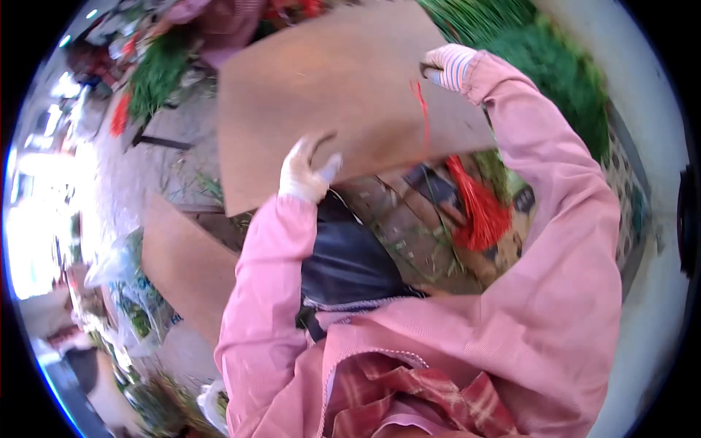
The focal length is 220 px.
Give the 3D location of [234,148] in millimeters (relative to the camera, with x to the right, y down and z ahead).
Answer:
(-269, -168, 437)

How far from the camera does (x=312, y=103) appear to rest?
410mm

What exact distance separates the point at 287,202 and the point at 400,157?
21.8 cm

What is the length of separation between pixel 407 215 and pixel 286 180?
58.6cm

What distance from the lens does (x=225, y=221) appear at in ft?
3.393

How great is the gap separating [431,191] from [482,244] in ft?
0.875

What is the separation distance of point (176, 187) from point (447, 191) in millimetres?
1417

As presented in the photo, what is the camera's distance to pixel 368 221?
822 millimetres

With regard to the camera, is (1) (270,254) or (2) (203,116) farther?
(2) (203,116)

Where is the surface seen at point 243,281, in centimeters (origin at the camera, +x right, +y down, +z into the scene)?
(-14.7, 8.0, 26.8)

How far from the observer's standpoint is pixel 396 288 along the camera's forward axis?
0.416 m

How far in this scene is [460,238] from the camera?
755mm

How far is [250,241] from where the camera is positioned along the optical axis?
288 mm

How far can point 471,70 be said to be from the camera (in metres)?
0.200

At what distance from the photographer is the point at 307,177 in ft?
0.973

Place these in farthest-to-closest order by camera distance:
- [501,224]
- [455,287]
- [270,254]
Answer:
1. [455,287]
2. [501,224]
3. [270,254]

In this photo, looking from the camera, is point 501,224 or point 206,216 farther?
point 206,216

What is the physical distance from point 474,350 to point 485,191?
752mm

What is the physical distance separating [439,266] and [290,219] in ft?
2.209

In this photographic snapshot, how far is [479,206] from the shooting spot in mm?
708

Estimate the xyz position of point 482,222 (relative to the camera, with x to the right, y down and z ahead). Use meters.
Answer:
(0.457, 0.000, 0.701)

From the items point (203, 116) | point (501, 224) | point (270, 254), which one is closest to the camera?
point (270, 254)
